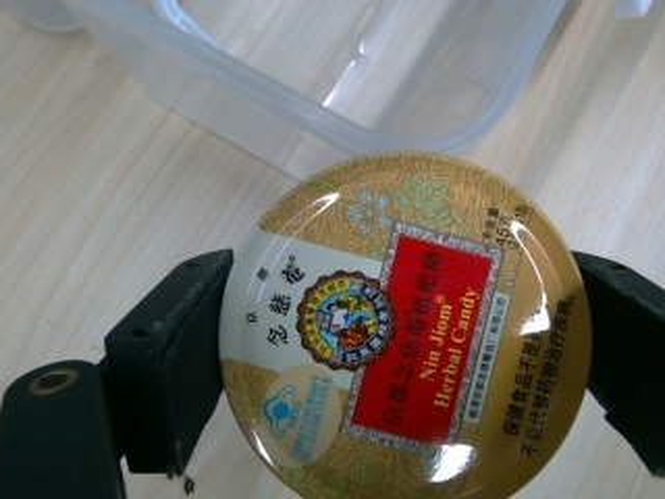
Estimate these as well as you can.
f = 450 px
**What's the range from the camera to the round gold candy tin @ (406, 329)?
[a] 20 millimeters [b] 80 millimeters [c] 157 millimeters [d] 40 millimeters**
b

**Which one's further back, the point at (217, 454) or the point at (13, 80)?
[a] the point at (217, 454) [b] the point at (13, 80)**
b

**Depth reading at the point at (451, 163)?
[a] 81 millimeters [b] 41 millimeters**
a

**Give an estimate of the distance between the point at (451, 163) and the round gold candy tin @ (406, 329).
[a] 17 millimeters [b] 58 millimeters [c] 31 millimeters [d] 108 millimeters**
c

